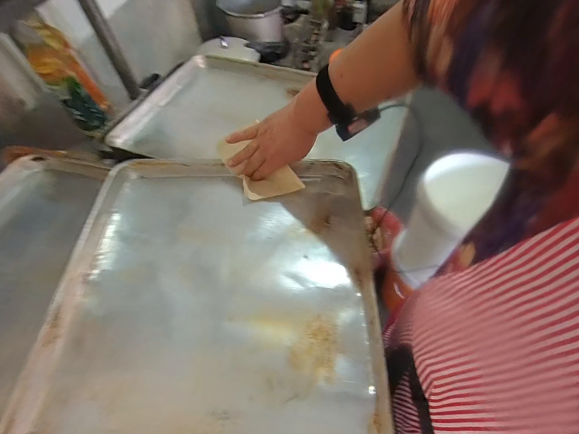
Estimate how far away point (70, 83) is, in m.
0.636
